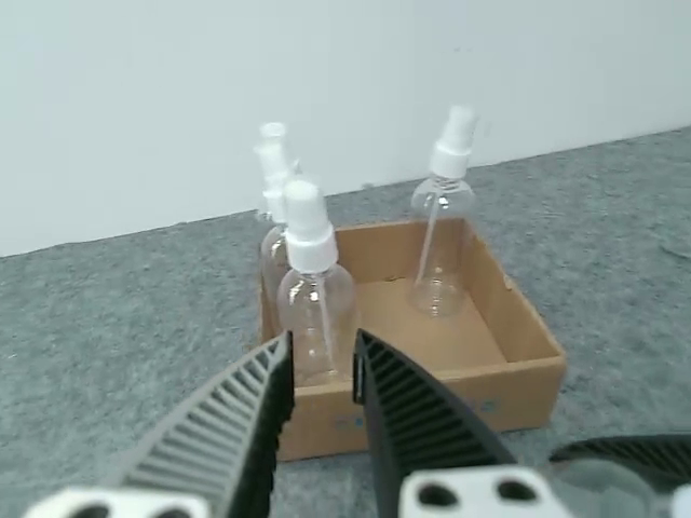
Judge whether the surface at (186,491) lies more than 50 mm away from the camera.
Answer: yes
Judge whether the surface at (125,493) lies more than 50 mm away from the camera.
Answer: yes
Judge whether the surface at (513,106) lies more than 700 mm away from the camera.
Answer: no
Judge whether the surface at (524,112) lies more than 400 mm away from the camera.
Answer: yes
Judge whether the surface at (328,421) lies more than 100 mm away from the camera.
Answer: yes
